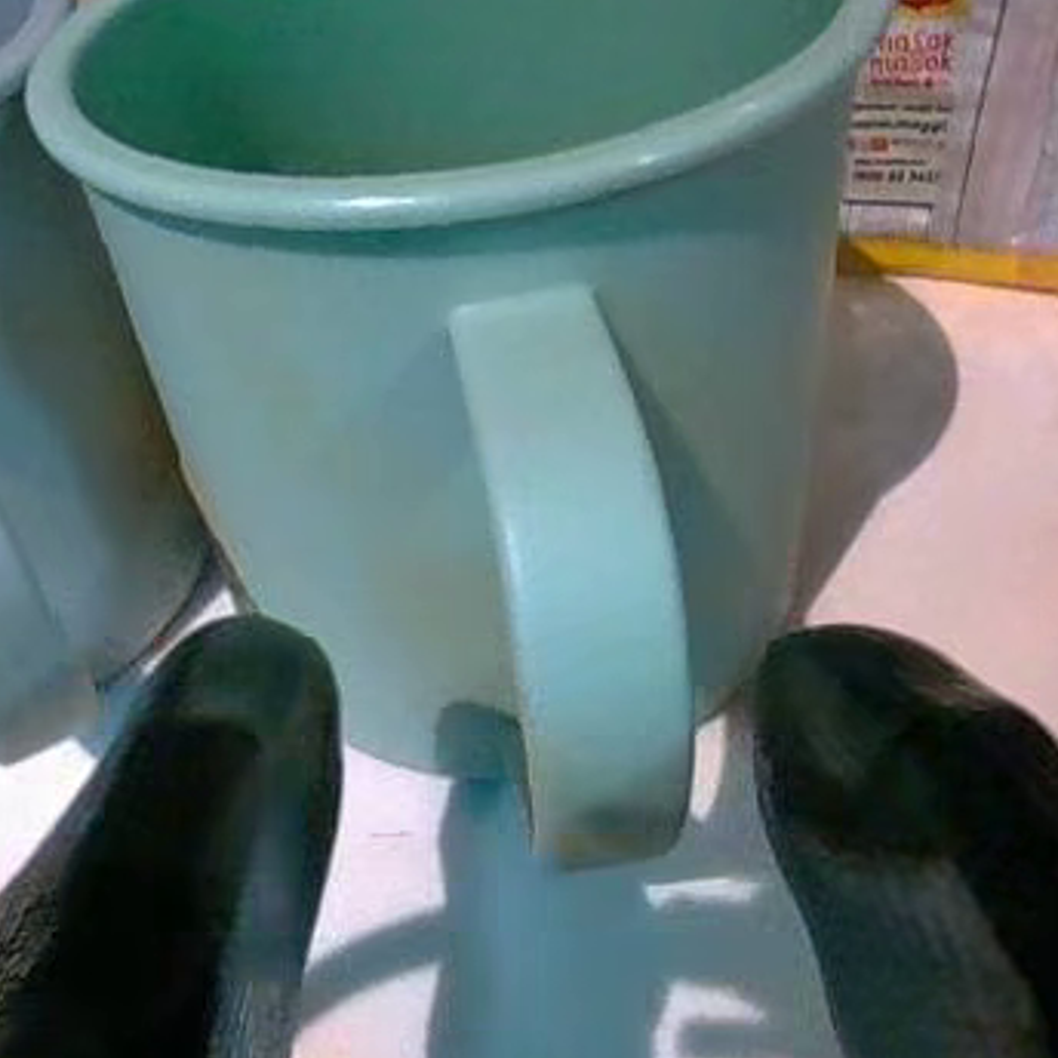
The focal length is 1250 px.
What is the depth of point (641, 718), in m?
0.09
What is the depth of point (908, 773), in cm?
7.8
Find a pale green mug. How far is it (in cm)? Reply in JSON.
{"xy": [450, 312], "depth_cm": 9.8}
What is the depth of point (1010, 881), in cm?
6.8
